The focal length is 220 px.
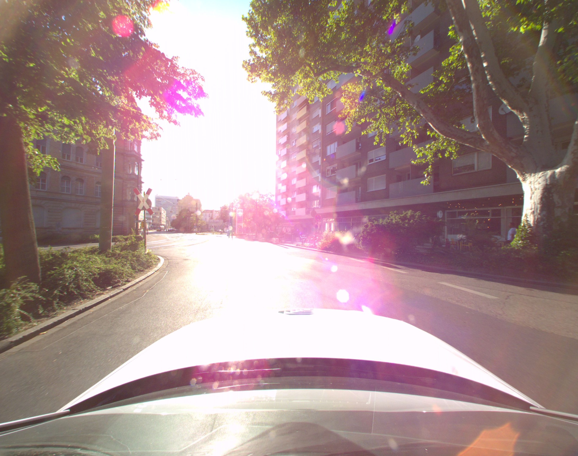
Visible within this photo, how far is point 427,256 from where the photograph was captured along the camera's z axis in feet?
31.8

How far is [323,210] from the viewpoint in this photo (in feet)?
85.8

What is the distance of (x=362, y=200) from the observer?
22.9 metres

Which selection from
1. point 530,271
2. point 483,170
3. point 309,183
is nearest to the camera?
point 530,271

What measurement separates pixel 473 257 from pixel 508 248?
1.02 meters

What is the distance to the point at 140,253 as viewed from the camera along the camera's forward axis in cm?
868

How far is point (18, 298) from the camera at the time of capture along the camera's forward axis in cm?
328

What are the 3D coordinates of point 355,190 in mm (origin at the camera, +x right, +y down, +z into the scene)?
(7329, -4212, 25559)

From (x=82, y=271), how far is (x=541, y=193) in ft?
42.5

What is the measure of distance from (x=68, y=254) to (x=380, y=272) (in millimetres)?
9690

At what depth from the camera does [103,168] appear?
329 inches

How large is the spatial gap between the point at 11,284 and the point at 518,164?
13.8 meters

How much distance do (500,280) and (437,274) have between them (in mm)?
1604

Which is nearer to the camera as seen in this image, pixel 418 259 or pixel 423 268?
pixel 423 268

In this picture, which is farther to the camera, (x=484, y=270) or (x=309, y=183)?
(x=309, y=183)

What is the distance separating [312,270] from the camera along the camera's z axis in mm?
7927

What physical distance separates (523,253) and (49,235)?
41.4 metres

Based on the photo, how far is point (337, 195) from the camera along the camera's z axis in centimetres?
2511

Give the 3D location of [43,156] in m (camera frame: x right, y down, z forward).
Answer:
(-5.70, -1.59, 4.95)

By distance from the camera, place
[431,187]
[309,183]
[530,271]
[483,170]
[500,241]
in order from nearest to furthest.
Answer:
[530,271]
[500,241]
[483,170]
[431,187]
[309,183]

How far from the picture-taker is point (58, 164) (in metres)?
5.19

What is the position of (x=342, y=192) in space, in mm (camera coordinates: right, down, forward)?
(5938, -4124, 26087)

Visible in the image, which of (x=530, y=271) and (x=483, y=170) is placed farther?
(x=483, y=170)
